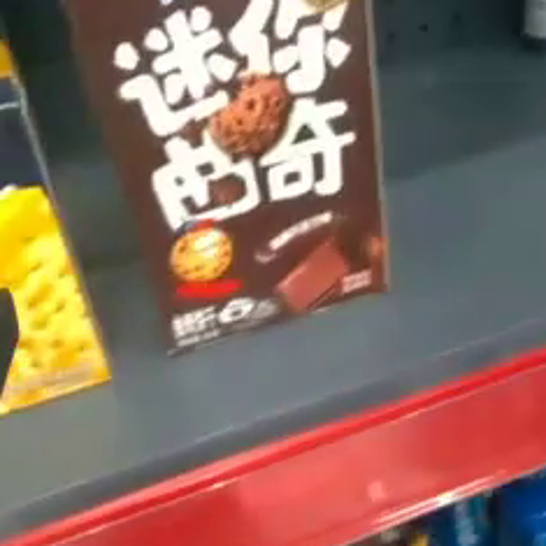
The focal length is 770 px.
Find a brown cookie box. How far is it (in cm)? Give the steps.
Pixel: (240, 138)
Edges: (108, 145), (377, 127)
Apparent span = √((377 - 108)² + (145 - 127)²) = 270 px
Actual span ≈ 9.0 cm
Depth = focal length · actual span / apparent span = 770 · 9.0 / 270 = 25.7 cm
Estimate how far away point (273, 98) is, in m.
0.239
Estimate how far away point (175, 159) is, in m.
0.240
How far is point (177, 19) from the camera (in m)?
0.217
